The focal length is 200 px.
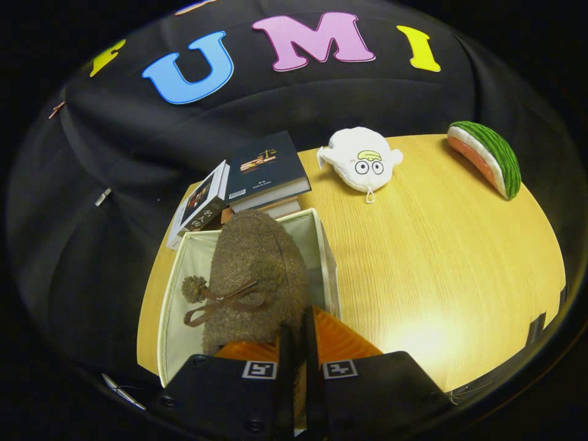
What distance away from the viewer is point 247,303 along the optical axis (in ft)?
0.373

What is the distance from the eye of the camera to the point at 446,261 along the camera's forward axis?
0.897ft

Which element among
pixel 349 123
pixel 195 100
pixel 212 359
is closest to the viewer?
pixel 212 359

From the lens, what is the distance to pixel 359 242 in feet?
1.183

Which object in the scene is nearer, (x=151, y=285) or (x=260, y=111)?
(x=151, y=285)

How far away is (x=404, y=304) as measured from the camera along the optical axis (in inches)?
10.22

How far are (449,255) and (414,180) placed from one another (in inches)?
9.01

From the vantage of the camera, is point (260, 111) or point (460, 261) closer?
point (460, 261)

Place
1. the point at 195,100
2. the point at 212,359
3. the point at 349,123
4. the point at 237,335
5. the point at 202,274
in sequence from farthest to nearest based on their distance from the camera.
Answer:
the point at 349,123 → the point at 195,100 → the point at 202,274 → the point at 237,335 → the point at 212,359

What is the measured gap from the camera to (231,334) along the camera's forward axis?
97 mm

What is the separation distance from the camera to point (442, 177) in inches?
15.60

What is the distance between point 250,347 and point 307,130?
2.374 feet

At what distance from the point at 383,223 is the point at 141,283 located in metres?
1.015

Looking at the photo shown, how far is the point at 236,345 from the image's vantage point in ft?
0.285

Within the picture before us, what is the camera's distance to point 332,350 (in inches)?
3.15

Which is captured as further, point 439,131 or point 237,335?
point 439,131

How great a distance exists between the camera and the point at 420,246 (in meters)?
0.311

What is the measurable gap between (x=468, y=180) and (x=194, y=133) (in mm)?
873

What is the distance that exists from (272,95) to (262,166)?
0.365 m

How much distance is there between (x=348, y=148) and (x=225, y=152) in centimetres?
48.2

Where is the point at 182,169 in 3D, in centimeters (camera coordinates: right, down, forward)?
(-45.3, -23.9, 70.4)

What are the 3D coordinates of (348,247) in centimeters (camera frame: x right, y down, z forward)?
(10.1, 5.6, 36.2)

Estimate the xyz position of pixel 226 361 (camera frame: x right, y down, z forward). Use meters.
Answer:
(-0.030, 0.070, 0.063)
